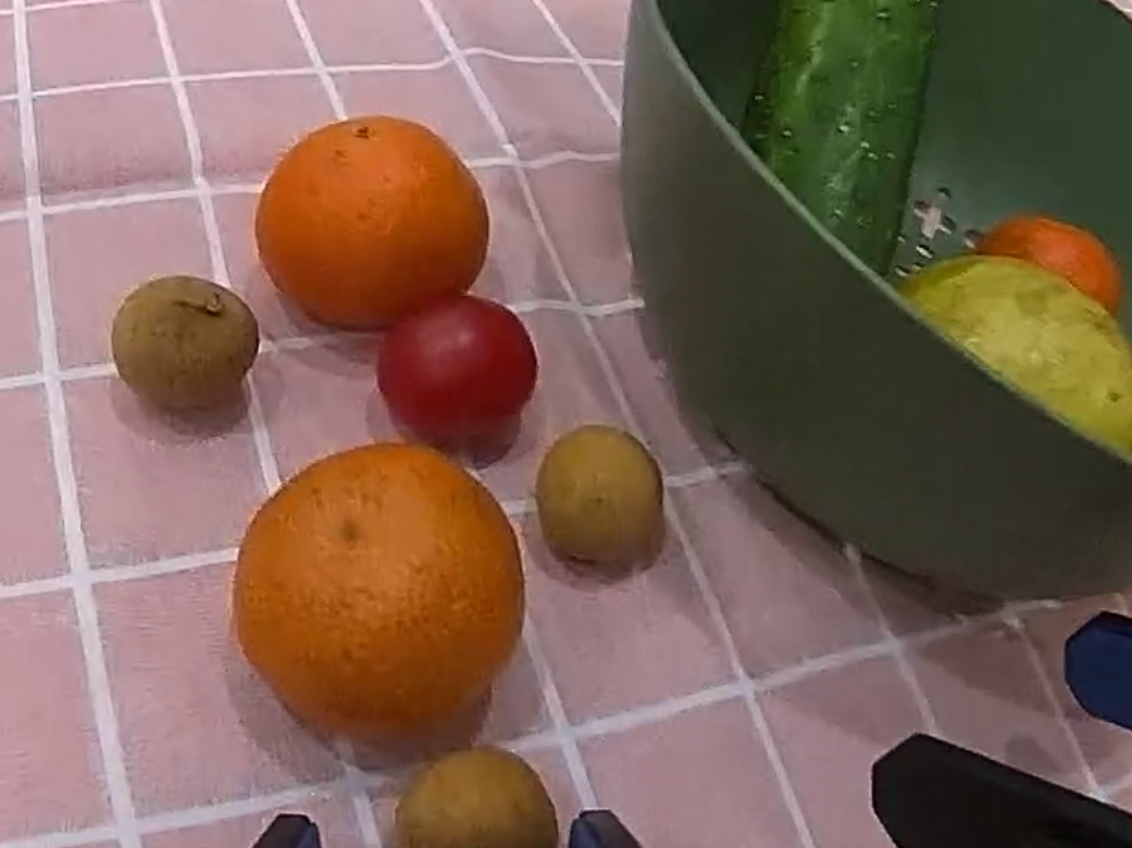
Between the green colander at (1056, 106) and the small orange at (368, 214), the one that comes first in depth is the small orange.
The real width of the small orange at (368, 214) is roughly 5 centimetres.
